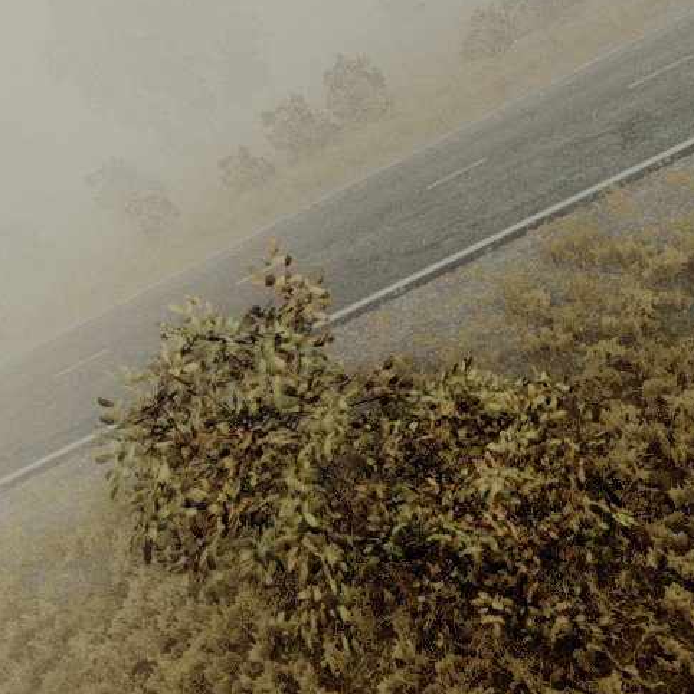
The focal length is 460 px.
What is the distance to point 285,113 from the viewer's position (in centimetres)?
1935

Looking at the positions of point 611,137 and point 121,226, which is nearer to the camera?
point 611,137

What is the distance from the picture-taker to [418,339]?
8.27 meters

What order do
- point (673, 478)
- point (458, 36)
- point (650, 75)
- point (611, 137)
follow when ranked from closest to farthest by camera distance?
1. point (673, 478)
2. point (611, 137)
3. point (650, 75)
4. point (458, 36)

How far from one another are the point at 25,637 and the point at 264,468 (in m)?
5.68

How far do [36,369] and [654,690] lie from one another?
52.5 feet

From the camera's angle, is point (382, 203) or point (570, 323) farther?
point (382, 203)

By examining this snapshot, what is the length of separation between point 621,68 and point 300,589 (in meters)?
15.8

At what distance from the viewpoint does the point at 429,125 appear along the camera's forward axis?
56.1 feet

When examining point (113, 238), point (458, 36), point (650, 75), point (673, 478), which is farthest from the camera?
point (458, 36)

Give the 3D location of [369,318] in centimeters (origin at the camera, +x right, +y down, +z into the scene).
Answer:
(45, -59, 932)

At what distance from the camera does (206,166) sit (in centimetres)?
2891

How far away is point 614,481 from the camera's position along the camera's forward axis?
3671 millimetres

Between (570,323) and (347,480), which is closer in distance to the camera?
(347,480)

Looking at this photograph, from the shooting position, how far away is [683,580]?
14.6ft

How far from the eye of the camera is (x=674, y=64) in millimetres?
11774

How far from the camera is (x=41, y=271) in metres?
25.9

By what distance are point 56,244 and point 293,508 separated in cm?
3372

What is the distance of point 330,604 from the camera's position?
18.2 feet

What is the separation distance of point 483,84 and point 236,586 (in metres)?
18.4

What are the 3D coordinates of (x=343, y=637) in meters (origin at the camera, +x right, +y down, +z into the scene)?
(-0.04, 2.93, 4.81)

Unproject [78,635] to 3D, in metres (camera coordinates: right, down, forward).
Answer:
(-3.87, 4.14, 6.80)
